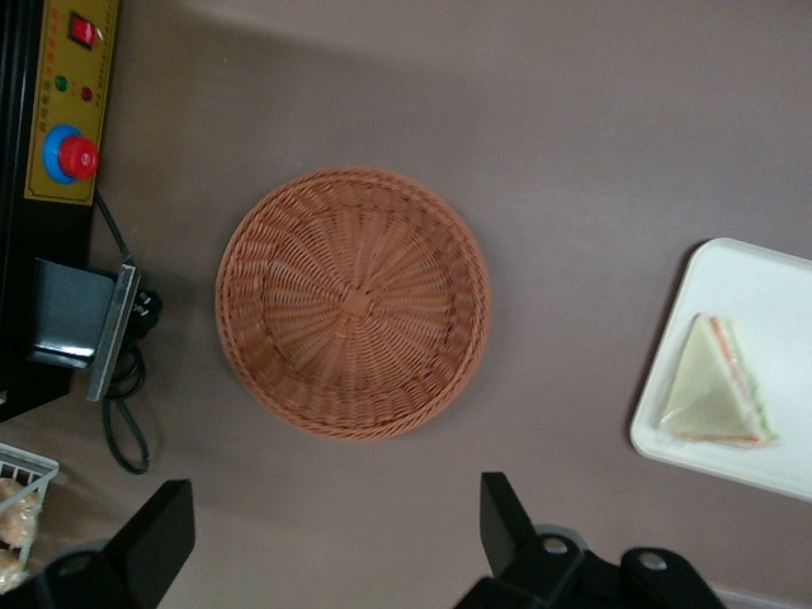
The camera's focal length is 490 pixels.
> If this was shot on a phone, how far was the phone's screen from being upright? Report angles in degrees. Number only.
82
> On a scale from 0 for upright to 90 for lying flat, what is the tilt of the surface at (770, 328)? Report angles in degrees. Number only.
90
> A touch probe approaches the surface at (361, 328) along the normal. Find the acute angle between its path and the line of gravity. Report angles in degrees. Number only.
1
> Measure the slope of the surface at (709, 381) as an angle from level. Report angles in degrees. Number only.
1
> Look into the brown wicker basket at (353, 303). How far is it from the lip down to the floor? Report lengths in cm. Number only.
4.3
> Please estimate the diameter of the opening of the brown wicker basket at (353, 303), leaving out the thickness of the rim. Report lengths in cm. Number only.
27.5
